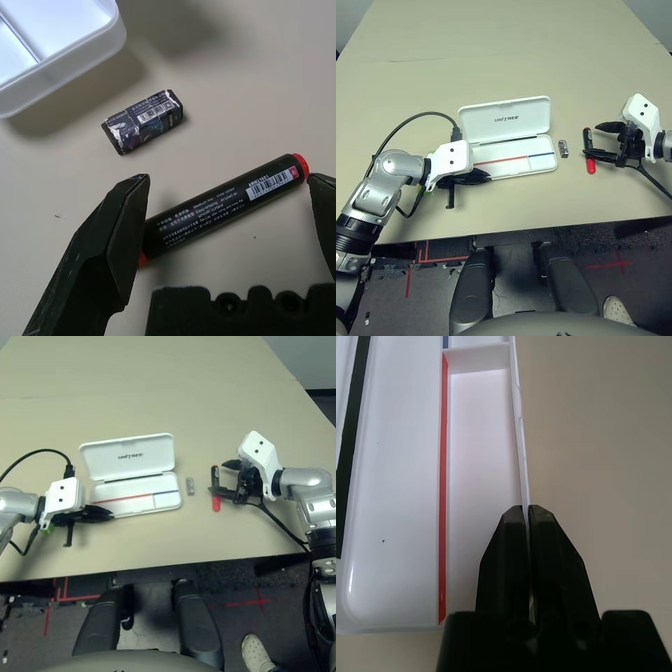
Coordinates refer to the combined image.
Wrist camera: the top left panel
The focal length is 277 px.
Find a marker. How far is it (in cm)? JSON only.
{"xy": [222, 205], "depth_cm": 13.3}
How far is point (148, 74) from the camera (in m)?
0.17
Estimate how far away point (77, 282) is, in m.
0.07
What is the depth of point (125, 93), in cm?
16.0
